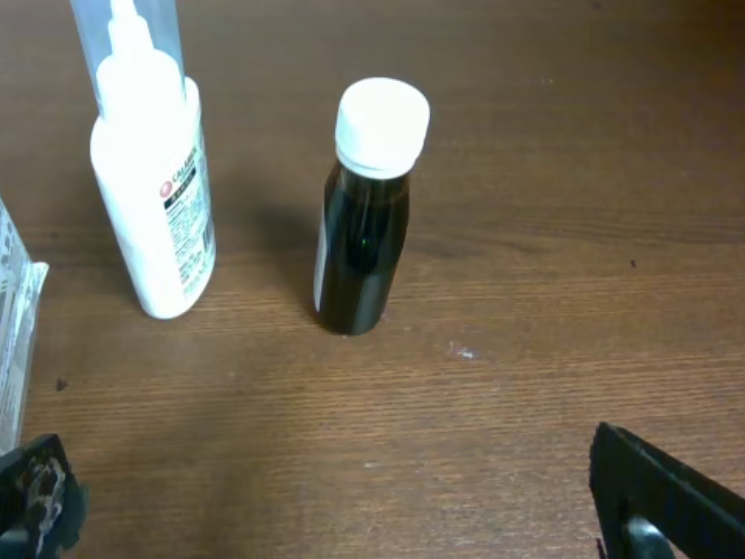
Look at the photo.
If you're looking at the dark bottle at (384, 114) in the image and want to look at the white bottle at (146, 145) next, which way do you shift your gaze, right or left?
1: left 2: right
1
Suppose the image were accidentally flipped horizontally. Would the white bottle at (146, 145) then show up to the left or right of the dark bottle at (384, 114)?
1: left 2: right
2
